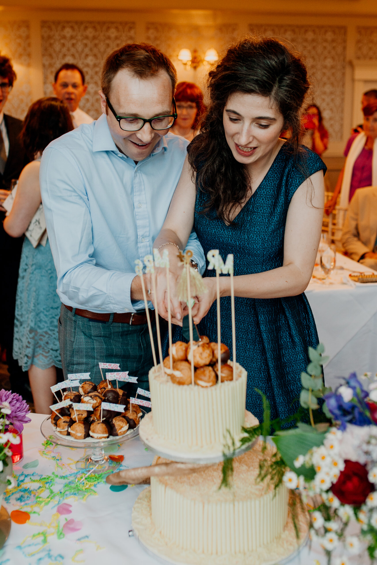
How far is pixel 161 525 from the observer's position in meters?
1.03

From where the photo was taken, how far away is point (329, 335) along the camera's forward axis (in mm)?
2793

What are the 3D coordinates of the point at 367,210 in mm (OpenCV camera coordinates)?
(1453, -586, 4066)

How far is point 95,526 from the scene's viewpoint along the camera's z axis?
3.52 ft

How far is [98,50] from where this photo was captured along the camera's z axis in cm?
745

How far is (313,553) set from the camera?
39.4 inches

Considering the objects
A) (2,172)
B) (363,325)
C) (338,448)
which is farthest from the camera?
(2,172)

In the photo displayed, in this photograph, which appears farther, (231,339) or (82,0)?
(82,0)

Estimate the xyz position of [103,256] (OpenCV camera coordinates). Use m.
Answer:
(-0.28, -0.09, 1.66)

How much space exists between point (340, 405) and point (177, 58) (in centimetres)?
770

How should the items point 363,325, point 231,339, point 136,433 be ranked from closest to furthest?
point 136,433 < point 231,339 < point 363,325

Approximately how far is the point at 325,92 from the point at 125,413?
25.8 feet

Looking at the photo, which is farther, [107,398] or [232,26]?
[232,26]

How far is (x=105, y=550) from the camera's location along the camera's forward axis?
1.01m

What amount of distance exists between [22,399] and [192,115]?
3666mm

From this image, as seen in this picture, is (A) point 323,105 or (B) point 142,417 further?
(A) point 323,105

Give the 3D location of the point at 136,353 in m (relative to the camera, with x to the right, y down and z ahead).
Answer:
(-0.18, 0.25, 1.72)

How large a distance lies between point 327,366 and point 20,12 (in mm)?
7017

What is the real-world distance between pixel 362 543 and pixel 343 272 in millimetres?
2533

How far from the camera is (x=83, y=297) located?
4.84 feet

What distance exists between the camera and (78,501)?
1.16 metres

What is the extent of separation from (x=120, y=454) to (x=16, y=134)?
2.79m

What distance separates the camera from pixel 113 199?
1650 millimetres
